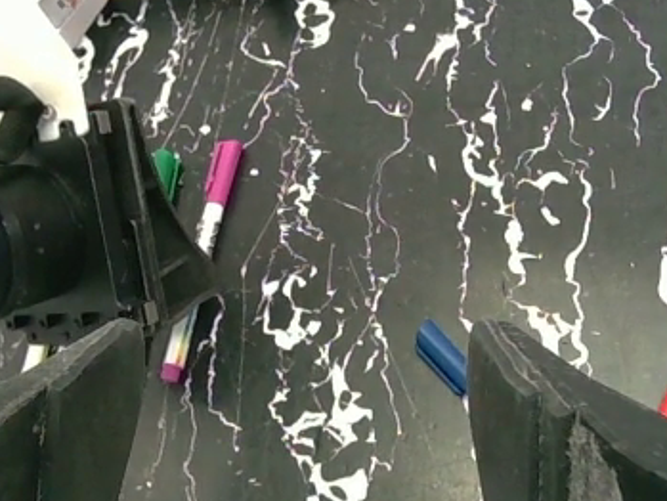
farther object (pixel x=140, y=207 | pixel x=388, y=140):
Pixel x=388, y=140.
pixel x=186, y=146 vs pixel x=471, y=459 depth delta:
4.8 inches.
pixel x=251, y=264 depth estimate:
15.9 inches.
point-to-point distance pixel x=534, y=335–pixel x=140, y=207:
7.3 inches.
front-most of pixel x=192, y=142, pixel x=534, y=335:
Pixel x=534, y=335.
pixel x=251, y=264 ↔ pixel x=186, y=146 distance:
3.8 inches.
